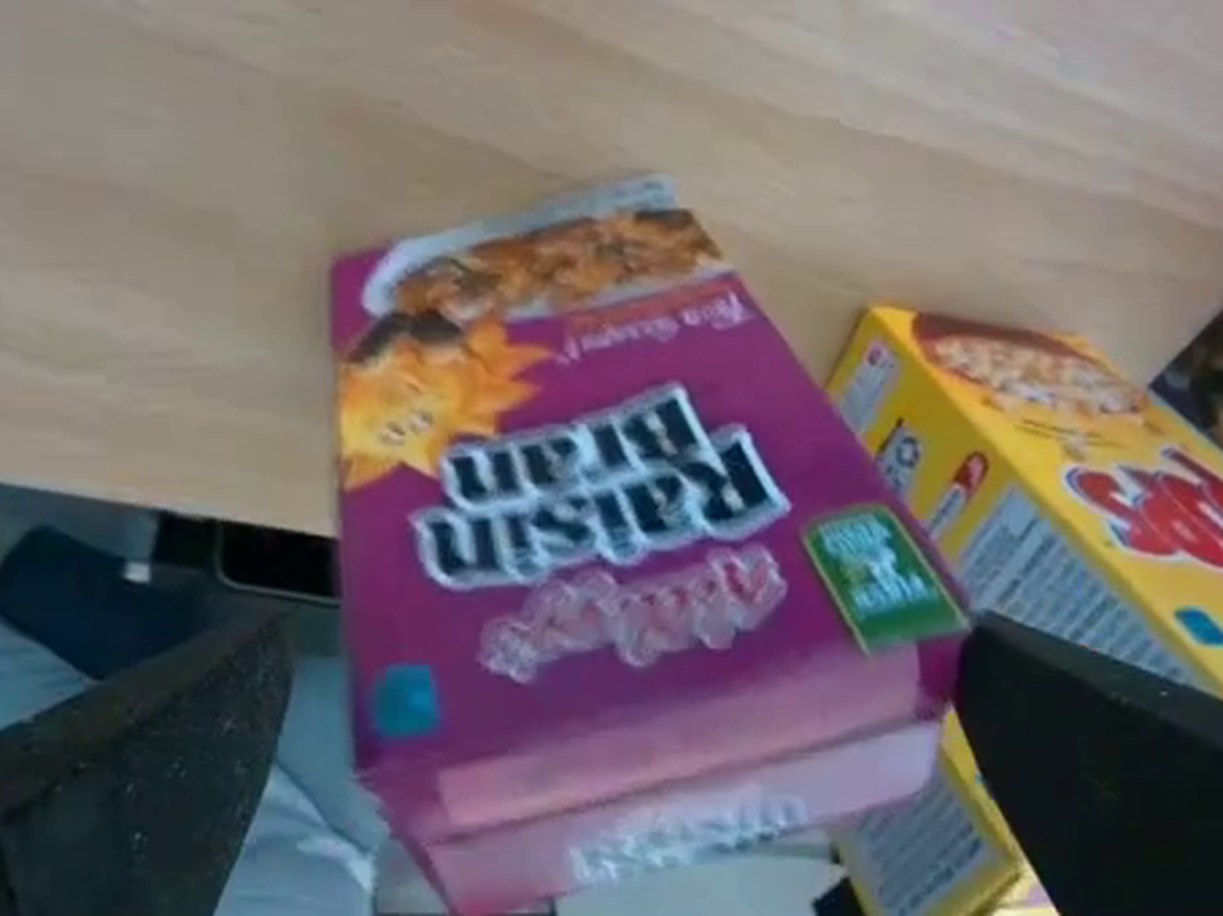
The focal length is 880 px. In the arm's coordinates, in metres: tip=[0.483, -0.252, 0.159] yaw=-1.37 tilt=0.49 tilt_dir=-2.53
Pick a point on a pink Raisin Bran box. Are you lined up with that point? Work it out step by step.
Pink Raisin Bran box: at (616, 514)
Spot straight below the gripper: (625, 648)
Error right in the image: about 0.003 m
Error up in the image: about 0.006 m
Image right, in the arm's axes = (cos(yaw), sin(yaw)) = (cos(-1.37), sin(-1.37)) = (0.199, -0.980)
Image up, in the arm's axes = (-sin(yaw), cos(yaw)) = (0.980, 0.199)
Move = error right * image right + error up * image up = 0.003 * (0.199, -0.980) + 0.006 * (0.980, 0.199) = (0.006, -0.002) m
Goal = tip + move = (0.483, -0.252) + (0.006, -0.002) = (0.489, -0.254) m
Length of the move = sqrt(0.006^2 + (-0.002)^2) = 0.006 m
Lined up (within 0.02 m)? 0.006 < 0.02, so yes
